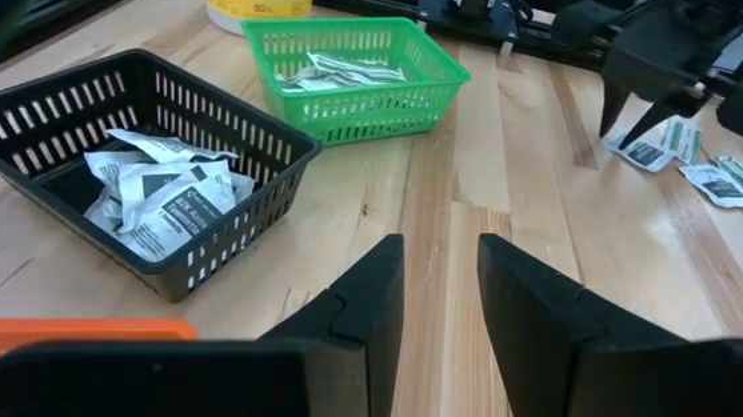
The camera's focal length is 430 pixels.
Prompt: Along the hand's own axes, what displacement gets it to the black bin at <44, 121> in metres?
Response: 0.223 metres left, 0.002 metres up, 0.152 metres forward.

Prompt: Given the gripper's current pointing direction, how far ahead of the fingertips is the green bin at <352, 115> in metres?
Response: 0.220 metres.

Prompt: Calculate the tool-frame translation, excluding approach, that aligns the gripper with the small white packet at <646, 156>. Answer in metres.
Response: 0.222 metres right, 0.063 metres down.

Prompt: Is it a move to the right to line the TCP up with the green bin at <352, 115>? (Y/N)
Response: N.

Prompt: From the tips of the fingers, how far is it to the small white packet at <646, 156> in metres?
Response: 0.380 metres.

